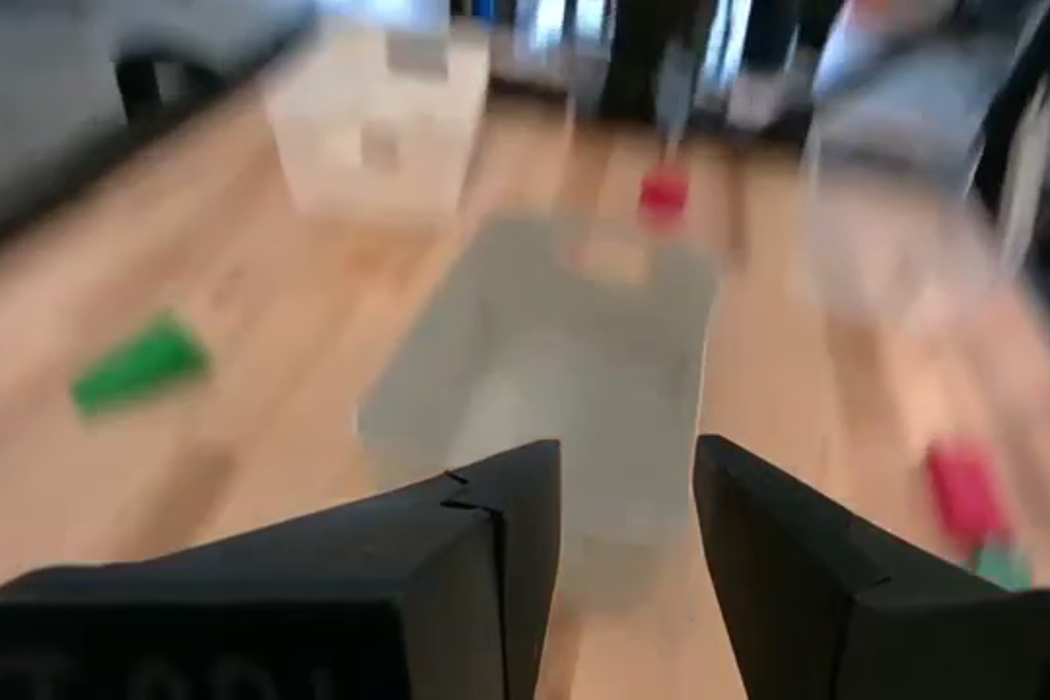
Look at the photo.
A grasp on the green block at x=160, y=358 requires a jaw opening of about 3.0 centimetres.
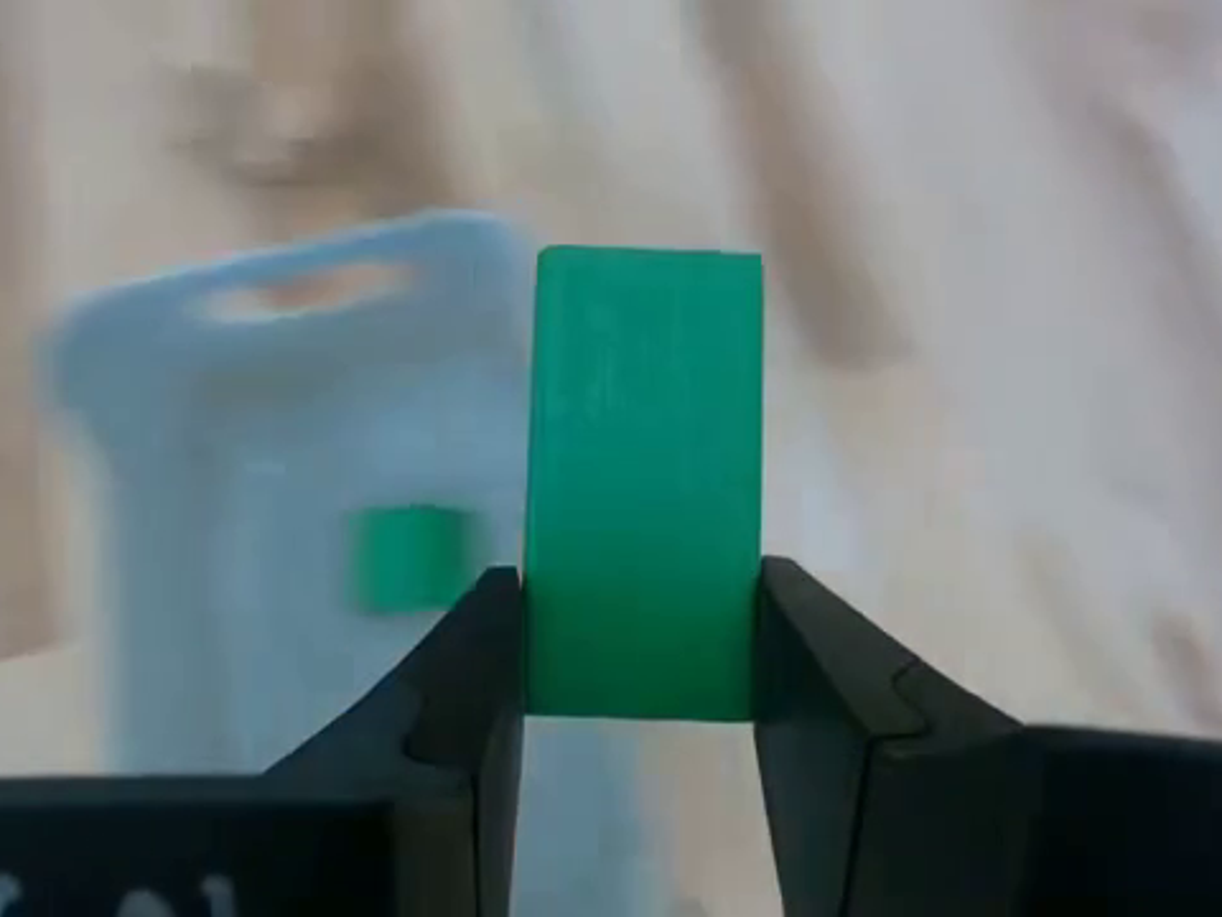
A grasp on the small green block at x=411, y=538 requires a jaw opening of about 3.7 centimetres.
